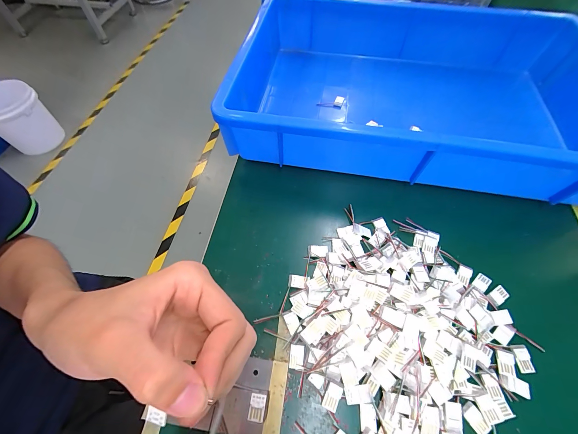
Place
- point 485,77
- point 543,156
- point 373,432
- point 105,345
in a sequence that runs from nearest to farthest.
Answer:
point 105,345 < point 373,432 < point 543,156 < point 485,77

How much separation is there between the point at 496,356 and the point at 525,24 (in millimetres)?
436

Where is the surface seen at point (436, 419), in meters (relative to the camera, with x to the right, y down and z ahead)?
(0.107, 0.146, 0.189)

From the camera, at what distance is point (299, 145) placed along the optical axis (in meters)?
0.266

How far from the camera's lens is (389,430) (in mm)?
185

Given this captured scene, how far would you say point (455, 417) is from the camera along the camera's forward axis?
0.189 m

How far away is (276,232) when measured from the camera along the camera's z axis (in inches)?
10.76

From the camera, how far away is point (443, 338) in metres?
0.208

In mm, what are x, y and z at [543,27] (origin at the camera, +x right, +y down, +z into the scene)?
(350, -261, 360)

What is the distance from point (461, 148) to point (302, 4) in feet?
1.054

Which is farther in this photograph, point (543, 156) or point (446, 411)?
point (543, 156)

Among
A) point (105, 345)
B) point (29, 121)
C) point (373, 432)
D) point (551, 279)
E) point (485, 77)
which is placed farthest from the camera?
point (29, 121)

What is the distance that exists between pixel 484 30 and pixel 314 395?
515mm

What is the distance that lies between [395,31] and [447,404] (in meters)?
0.474

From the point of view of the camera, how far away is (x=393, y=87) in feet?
1.316

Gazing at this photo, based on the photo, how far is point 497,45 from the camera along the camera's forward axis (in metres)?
0.394

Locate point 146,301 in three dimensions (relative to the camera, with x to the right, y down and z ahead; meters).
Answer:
(-0.080, 0.048, 0.148)

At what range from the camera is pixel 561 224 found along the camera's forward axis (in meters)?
0.281

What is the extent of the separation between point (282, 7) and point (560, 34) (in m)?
0.390

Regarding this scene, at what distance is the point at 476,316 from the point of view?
0.735 ft

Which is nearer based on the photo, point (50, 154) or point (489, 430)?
point (489, 430)

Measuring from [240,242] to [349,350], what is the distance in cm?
14.1

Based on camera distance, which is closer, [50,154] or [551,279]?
[551,279]
